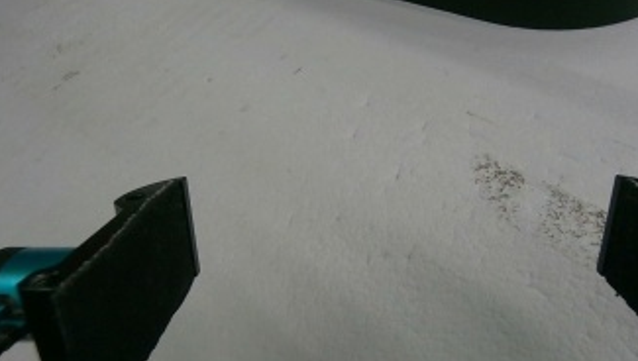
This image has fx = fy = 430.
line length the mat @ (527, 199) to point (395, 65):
0.088 metres
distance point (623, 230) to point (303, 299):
0.089 metres
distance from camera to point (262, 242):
0.150 metres
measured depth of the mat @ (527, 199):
0.142 metres
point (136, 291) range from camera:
0.073 metres
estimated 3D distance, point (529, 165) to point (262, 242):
0.100 metres
